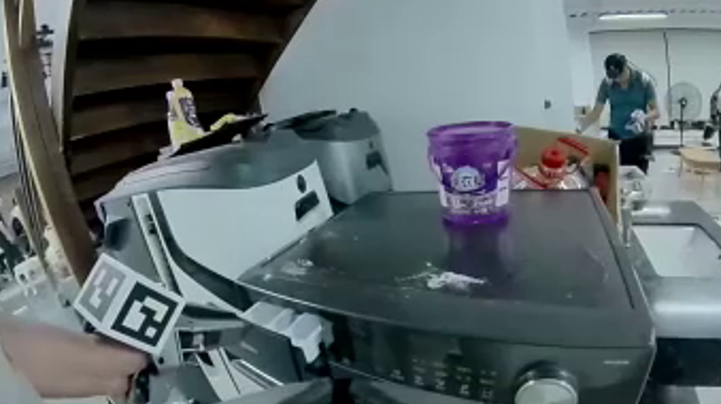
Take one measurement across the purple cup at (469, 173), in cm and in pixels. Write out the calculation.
True span: about 13.6 cm
Edges: (437, 176), (509, 171)
Span in pixels = sqrt((509 - 437)^2 + (176 - 171)^2) = 72 px
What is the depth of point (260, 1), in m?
1.498
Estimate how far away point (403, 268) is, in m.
0.490
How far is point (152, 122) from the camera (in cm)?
169.1
